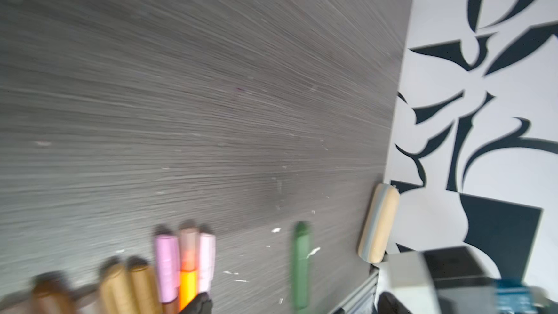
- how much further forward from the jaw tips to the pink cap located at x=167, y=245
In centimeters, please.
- Roughly 8.3 centimeters.
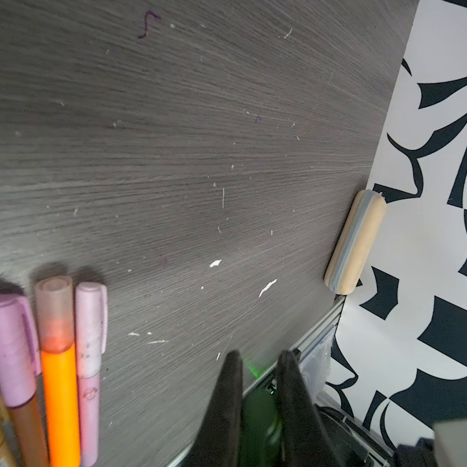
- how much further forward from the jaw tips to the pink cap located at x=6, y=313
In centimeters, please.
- Roughly 3.0 centimeters.
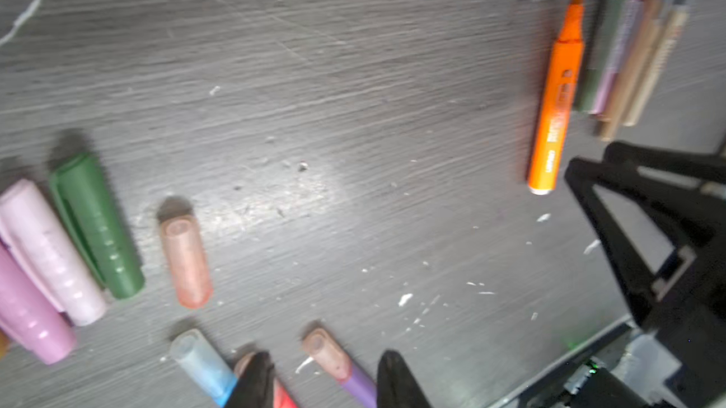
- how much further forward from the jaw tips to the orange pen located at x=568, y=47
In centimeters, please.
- Roughly 16.6 centimeters.
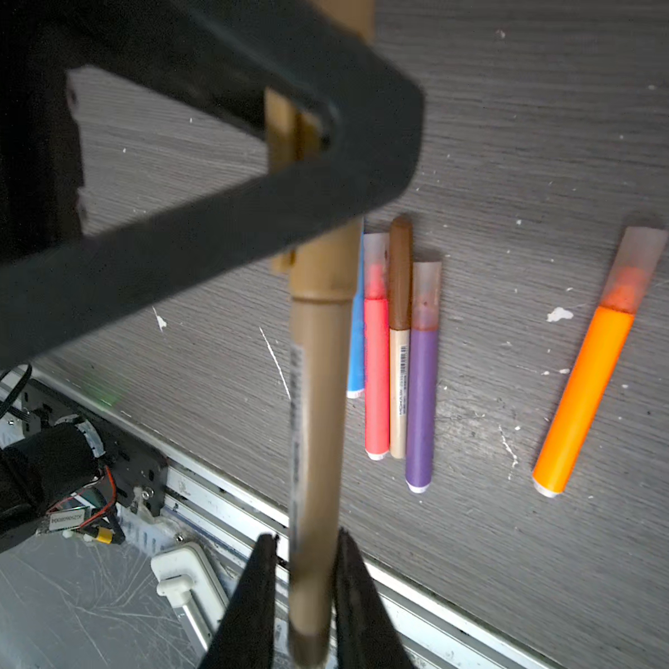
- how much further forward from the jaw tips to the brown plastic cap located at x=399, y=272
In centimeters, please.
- Roughly 14.0 centimeters.
